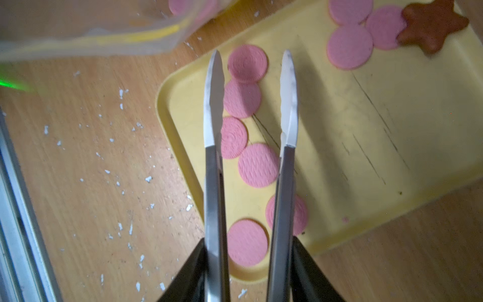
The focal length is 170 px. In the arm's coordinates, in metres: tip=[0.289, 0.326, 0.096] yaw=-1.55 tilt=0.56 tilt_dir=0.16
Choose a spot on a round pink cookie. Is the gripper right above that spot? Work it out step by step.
Round pink cookie: at (259, 158)
Spot straight below the gripper: (251, 208)
Error right in the image ≈ 0.007 m
Error up in the image ≈ 0.049 m
Image right, in the arm's axes = (cos(yaw), sin(yaw)) = (cos(-1.55), sin(-1.55)) = (0.021, -1.000)
Image up, in the arm's axes = (-sin(yaw), cos(yaw)) = (1.000, 0.021)
Move = error right × image right + error up × image up = 0.007 × (0.021, -1.000) + 0.049 × (1.000, 0.021) = (0.049, -0.006) m
New position = tip + move = (0.289, 0.326) + (0.049, -0.006) = (0.338, 0.320) m
Length of the move = √(0.049² + (-0.006)²) = 0.049 m
Lined up (within 0.02 m)? 0.049 ≥ 0.02, so no
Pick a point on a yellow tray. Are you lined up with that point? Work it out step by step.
Yellow tray: at (390, 148)
Spot straight below the gripper: (251, 208)
Error right in the image ≈ 0.136 m
Error up in the image ≈ 0.060 m
Image right, in the arm's axes = (cos(yaw), sin(yaw)) = (cos(-1.55), sin(-1.55)) = (0.021, -1.000)
Image up, in the arm's axes = (-sin(yaw), cos(yaw)) = (1.000, 0.021)
Move = error right × image right + error up × image up = 0.136 × (0.021, -1.000) + 0.060 × (1.000, 0.021) = (0.063, -0.135) m
New position = tip + move = (0.289, 0.326) + (0.063, -0.135) = (0.352, 0.191) m
Length of the move = √(0.063² + (-0.135)²) = 0.149 m
Lined up (within 0.02 m)? 0.149 ≥ 0.02, so no
